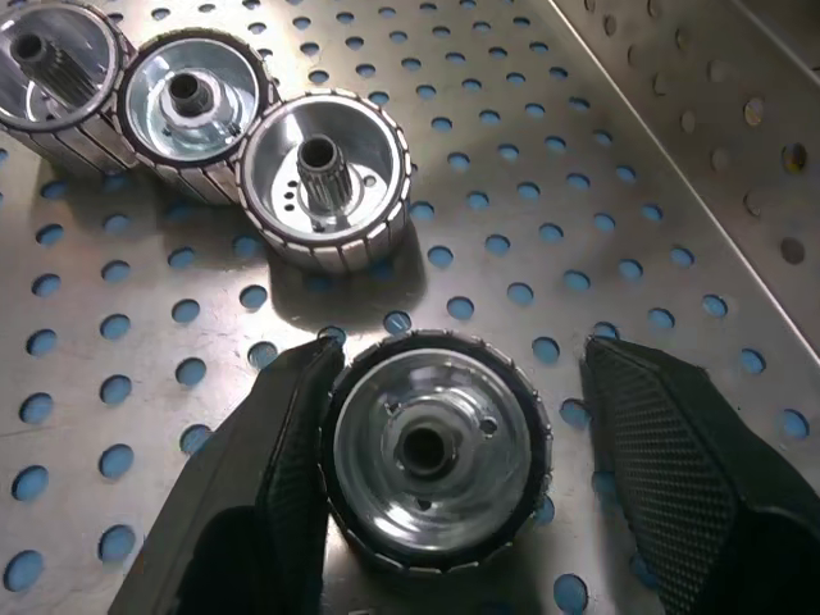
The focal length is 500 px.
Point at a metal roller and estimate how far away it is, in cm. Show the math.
Location: (195, 89)
Edge pixels: (164, 178), (221, 33)
Size in the image = √((221 − 164)² + (178 − 33)²) = 156 px
True size ≈ 3.7 cm
Distance = focal length × true size ÷ size in the image = 500 × 3.7 ÷ 156 = 11.9 cm
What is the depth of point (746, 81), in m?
0.121
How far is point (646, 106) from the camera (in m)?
0.145
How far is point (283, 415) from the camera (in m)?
0.076
